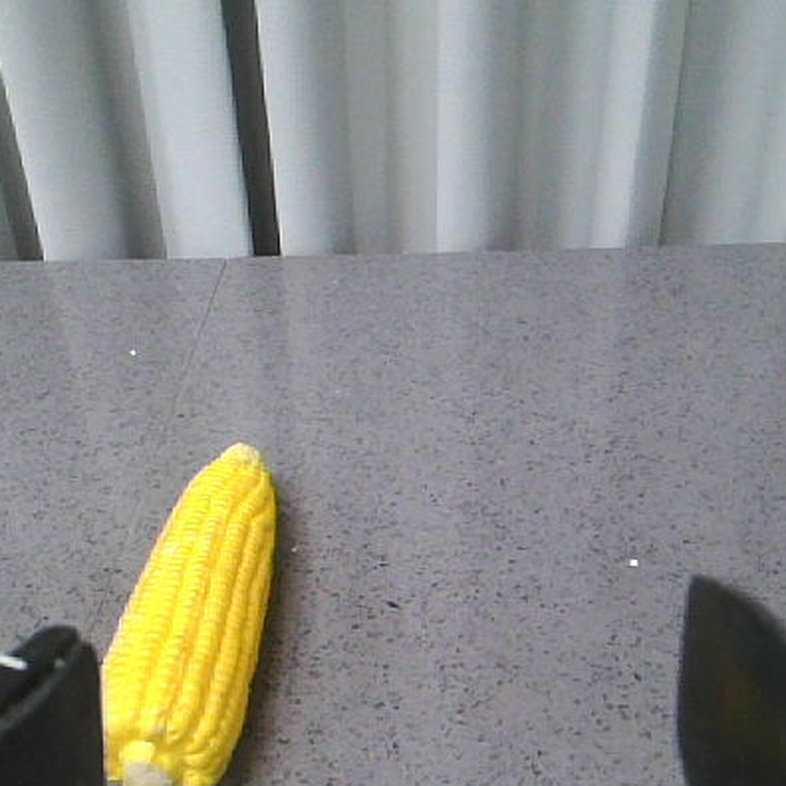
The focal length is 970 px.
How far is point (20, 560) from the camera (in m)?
0.440
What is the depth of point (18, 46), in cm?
64.3
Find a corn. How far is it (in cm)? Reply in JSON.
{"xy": [177, 667], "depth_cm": 32.2}
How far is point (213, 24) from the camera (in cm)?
63.9
